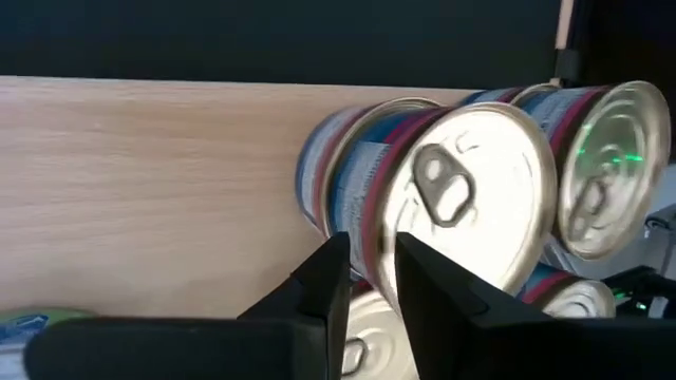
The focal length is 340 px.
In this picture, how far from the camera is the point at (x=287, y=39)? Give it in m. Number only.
0.203

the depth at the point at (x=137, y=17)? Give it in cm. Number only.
16.7

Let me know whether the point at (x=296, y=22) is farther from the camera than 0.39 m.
Nope.

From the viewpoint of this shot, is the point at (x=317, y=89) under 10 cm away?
Nope.

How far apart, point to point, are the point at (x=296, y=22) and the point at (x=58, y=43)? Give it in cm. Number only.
11.8

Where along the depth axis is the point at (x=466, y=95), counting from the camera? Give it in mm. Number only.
213

